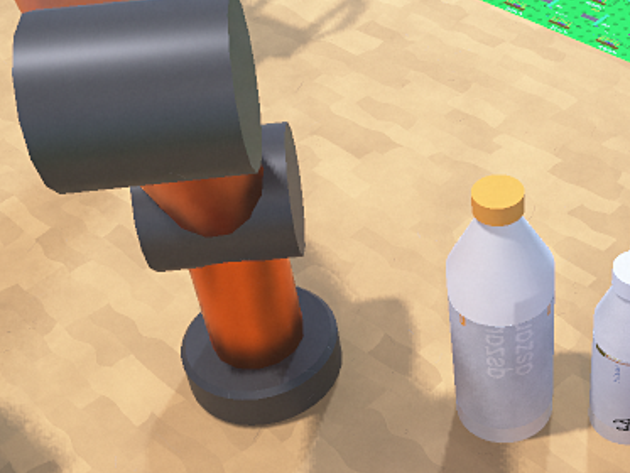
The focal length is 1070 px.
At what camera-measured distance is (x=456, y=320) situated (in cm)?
63.5

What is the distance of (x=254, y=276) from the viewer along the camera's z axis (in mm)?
669

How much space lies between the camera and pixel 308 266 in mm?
842

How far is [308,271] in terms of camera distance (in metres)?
0.837
